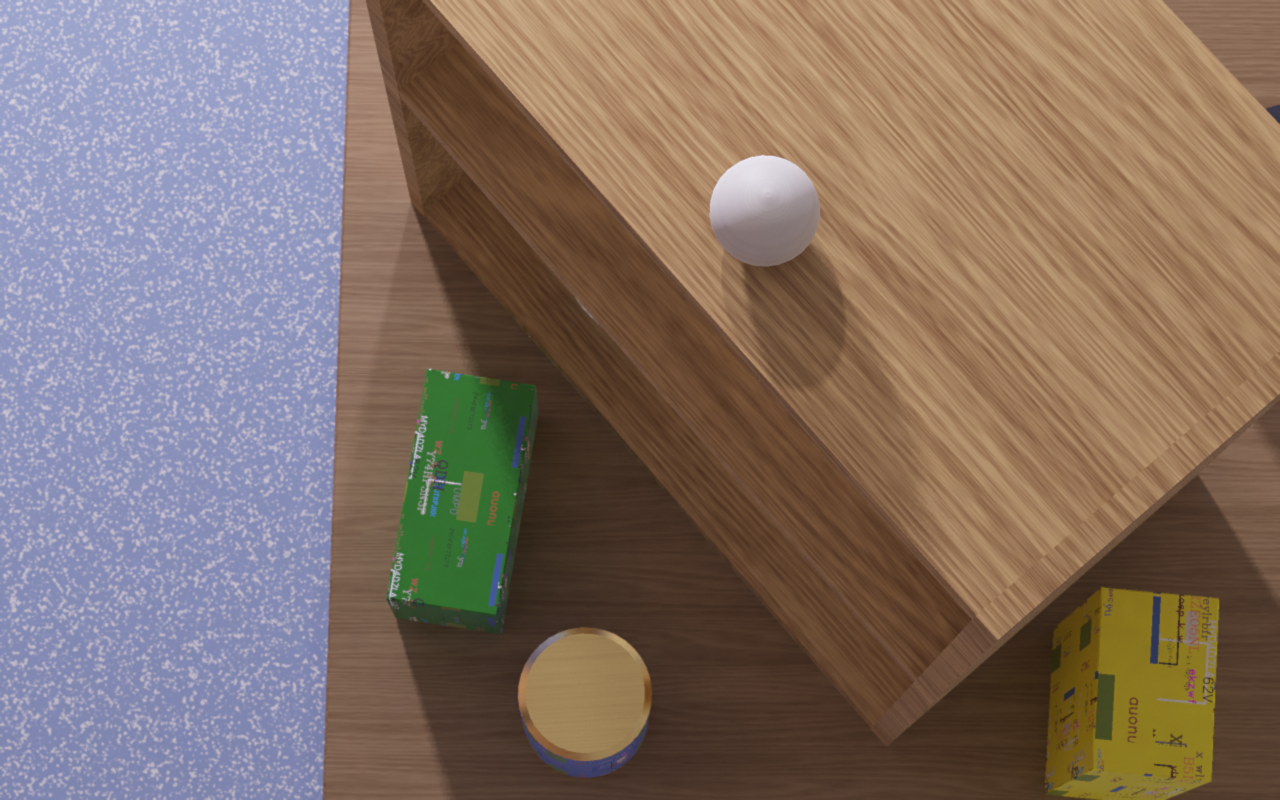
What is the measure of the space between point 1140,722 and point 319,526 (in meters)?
0.975

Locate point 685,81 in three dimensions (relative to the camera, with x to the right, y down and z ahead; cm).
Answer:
(2.0, -14.3, 121.2)

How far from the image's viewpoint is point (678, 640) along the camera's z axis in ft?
5.286

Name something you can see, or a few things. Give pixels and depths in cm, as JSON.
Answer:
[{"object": "can", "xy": [585, 701], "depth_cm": 149.2}]

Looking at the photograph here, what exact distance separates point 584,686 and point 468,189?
0.339 metres

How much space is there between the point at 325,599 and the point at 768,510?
3.017ft

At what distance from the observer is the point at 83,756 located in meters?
2.213

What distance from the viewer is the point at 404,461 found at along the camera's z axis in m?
1.633

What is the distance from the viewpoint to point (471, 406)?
1.564 metres

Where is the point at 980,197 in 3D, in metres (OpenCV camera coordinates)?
(0.151, -0.090, 1.202)

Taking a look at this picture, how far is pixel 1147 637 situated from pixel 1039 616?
0.164 m

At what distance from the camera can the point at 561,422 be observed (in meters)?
1.640

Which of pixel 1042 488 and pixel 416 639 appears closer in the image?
pixel 1042 488

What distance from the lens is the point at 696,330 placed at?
1413 millimetres

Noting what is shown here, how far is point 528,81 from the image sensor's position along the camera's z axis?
121.1 centimetres

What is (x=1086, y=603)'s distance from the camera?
4.944 feet

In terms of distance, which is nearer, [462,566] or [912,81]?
[912,81]
